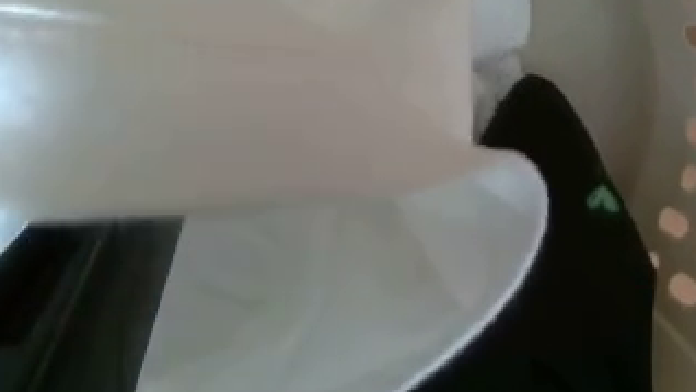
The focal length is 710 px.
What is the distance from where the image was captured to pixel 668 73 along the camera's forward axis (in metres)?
0.439

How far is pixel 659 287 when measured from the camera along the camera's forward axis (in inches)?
16.94

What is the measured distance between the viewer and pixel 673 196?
1.443 feet

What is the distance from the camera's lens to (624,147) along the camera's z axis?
0.466 m

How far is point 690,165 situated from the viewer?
0.431 m

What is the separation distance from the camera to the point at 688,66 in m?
0.422

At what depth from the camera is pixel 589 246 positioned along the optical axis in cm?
37.4
